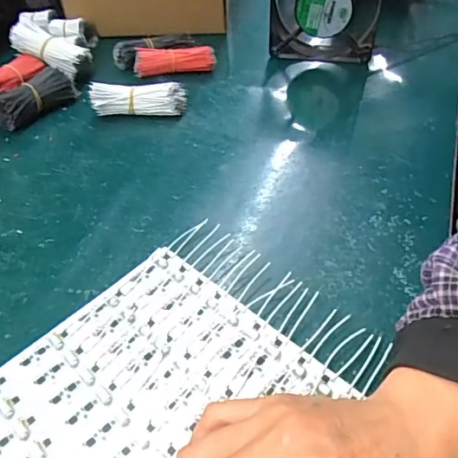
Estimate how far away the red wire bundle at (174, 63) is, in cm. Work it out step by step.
Edges: (134, 63), (216, 59)
Actual size ≈ 9.7 cm
Size in pixels = sqrt((216 - 134)^2 + (63 - 59)^2) = 82 px
Focal length ≈ 490 px
Depth = focal length * actual size / size in pixels = 490 * 9.7 / 82 = 58.0 cm
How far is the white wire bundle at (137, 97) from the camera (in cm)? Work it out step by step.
Edges: (89, 99), (187, 99)
Actual size ≈ 10.6 cm
Size in pixels = 187 - 89 = 98 px
Depth = focal length * actual size / size in pixels = 490 * 10.6 / 98 = 53.0 cm
